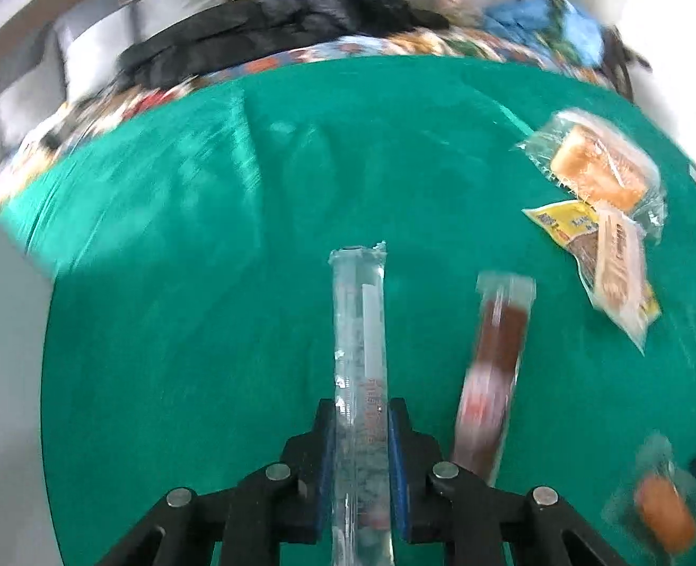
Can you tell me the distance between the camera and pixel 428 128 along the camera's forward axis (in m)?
0.236

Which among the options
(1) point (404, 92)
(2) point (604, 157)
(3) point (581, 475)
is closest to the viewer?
(3) point (581, 475)

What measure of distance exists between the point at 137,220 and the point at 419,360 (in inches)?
7.91

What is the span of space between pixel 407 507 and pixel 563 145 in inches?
9.27

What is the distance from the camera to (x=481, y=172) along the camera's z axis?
0.207 metres

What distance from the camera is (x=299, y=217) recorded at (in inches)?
7.14

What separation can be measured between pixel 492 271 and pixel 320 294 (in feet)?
0.293

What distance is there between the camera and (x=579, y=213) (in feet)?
0.607

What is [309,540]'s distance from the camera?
0.055 m

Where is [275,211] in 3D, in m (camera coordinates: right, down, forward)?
(-0.042, -0.042, 0.185)

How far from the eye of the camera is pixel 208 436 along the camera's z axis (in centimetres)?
11.8

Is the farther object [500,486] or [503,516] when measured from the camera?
[500,486]

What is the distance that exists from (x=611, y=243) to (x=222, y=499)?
21.4 cm

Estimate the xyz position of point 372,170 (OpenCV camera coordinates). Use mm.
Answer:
(16, -74, 204)

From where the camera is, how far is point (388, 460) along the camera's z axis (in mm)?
94

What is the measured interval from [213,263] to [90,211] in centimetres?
15.4

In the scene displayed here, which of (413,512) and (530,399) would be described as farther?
(530,399)

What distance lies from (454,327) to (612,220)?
0.449ft

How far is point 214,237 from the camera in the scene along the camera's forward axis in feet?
0.578

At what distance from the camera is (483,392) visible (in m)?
0.114

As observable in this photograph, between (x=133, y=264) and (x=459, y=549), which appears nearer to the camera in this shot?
(x=459, y=549)

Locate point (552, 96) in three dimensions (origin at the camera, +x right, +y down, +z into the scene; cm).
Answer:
(25.8, -25.5, 31.5)

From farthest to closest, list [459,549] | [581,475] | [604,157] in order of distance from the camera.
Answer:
[604,157] > [581,475] > [459,549]
